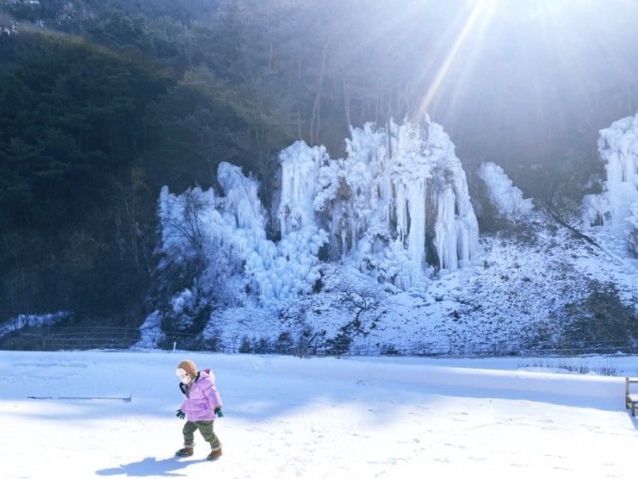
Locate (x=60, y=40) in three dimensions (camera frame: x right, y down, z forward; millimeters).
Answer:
(-13766, -10576, 33156)

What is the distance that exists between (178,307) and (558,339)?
14.3 m

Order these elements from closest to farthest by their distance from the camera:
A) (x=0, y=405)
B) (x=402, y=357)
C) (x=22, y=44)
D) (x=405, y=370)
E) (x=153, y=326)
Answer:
(x=0, y=405) < (x=405, y=370) < (x=402, y=357) < (x=153, y=326) < (x=22, y=44)

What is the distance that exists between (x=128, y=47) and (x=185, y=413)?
2888 cm

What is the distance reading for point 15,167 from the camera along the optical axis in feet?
89.6

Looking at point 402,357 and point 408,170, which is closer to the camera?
point 402,357

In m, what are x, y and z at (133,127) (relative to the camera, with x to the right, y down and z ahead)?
(-9.16, -5.56, 30.80)

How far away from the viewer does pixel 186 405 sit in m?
6.11

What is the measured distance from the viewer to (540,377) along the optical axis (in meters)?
10.2

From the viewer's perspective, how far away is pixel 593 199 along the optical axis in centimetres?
2647

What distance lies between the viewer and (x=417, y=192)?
26.3 metres

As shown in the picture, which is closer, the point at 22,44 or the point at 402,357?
the point at 402,357

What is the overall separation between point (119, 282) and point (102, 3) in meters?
25.8

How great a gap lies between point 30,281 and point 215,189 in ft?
28.7

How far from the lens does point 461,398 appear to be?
9539 millimetres

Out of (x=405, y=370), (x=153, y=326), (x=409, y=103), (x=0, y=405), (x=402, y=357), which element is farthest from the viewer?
(x=409, y=103)

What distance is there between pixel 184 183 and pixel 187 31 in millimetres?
8211

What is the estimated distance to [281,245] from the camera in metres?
26.4

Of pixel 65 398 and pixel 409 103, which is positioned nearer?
pixel 65 398

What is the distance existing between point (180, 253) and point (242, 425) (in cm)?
1995

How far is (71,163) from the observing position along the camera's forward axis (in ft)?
92.1

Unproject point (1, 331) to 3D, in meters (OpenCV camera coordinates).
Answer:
(-12.25, 3.53, 23.98)

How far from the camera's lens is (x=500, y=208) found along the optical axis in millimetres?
27781
